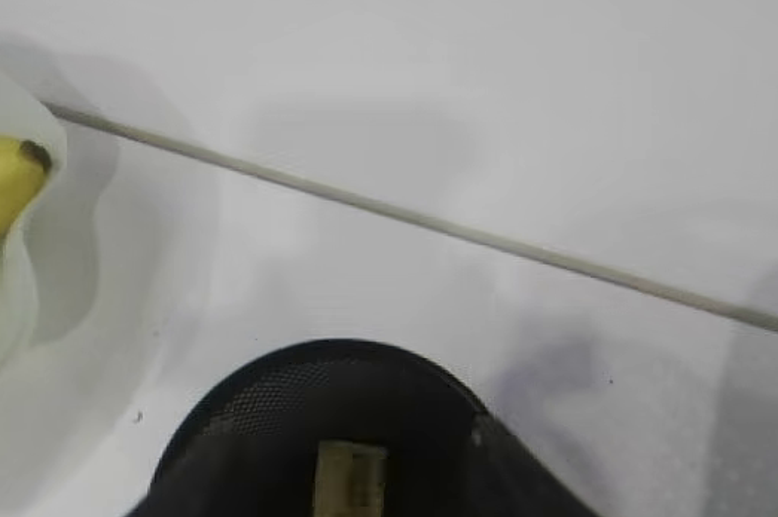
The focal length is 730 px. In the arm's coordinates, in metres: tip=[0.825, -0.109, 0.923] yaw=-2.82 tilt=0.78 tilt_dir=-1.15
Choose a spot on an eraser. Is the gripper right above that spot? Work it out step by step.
Eraser: pixel (348, 492)
Going straight down, the gripper lands at: (377, 494)
Gap right in the image ≈ -0.009 m
Gap up in the image ≈ 0.001 m
Image right, in the arm's axes = (cos(yaw), sin(yaw)) = (cos(-2.82), sin(-2.82)) = (-0.949, -0.316)
Image up, in the arm's axes = (-sin(yaw), cos(yaw)) = (0.316, -0.949)
Move = gap right × image right + gap up × image up = -0.009 × (-0.949, -0.316) + 0.001 × (0.316, -0.949) = (0.009, 0.002) m
Target = tip + move = (0.825, -0.109) + (0.009, 0.002) = (0.834, -0.107) m
Length of the move = √(0.009² + 0.002²) = 0.009 m
Lined up (within 0.02 m)? 0.009 < 0.02, so yes
